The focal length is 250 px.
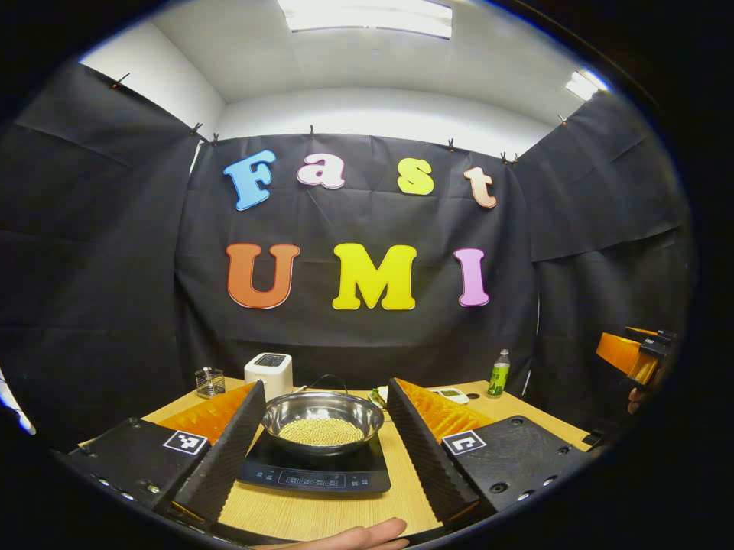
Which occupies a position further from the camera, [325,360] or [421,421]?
[325,360]

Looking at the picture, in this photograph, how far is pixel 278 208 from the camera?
3.226 ft

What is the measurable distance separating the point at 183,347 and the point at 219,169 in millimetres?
1000

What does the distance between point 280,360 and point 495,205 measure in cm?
125.5

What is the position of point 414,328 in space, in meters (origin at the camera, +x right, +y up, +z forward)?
(0.198, -0.245, 0.956)

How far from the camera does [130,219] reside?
0.562 meters

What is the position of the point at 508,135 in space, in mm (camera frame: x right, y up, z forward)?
(1264, 1326, 1491)

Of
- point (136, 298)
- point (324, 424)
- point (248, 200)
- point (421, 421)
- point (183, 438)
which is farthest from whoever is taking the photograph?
point (248, 200)

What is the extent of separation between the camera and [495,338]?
93.9 centimetres

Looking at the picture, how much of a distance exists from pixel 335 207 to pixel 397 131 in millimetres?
998

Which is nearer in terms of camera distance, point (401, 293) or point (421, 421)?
point (421, 421)

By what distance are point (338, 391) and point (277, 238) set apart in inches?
28.93

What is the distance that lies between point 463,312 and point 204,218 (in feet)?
4.081

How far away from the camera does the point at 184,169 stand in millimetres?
839

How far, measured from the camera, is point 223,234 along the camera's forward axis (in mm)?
923

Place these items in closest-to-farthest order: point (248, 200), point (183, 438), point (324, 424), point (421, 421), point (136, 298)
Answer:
point (183, 438) → point (421, 421) → point (324, 424) → point (136, 298) → point (248, 200)

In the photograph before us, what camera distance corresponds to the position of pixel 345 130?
1.366 meters

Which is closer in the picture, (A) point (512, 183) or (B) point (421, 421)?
(B) point (421, 421)

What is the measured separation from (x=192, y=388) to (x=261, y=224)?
907 mm

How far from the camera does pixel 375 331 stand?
93.9 centimetres

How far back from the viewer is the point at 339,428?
44.2 centimetres

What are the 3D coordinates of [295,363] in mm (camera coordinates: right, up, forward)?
(-269, -396, 862)

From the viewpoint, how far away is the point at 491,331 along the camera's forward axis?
95.0 cm
